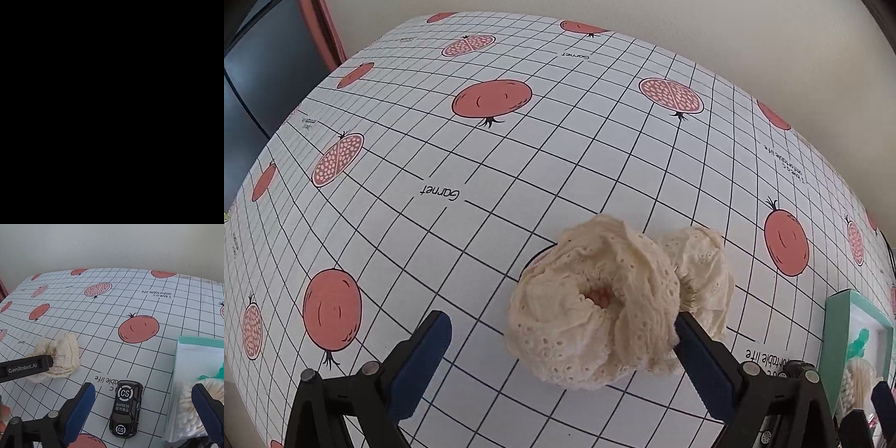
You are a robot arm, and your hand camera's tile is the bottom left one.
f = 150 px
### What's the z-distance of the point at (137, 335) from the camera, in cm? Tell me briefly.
Maybe 24.0 cm.

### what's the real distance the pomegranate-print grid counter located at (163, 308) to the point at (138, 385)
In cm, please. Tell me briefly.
16.5 cm or so.

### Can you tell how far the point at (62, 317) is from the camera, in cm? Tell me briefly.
Somewhere near 32.6 cm.

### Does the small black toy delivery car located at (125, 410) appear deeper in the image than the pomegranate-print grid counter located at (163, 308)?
no

